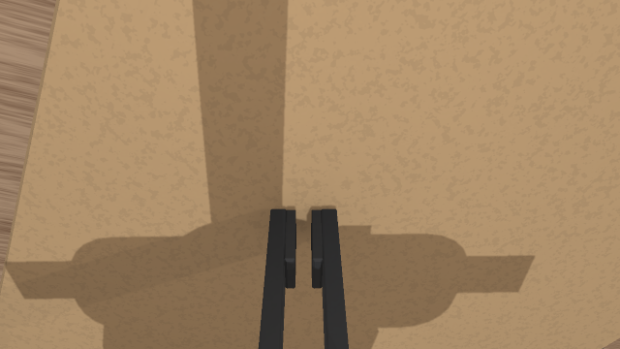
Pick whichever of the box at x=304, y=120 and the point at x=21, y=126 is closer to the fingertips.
box at x=304, y=120
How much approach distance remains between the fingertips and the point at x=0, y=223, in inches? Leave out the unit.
3
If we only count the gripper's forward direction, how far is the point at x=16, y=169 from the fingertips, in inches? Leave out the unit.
3
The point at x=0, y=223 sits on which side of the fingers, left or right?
left
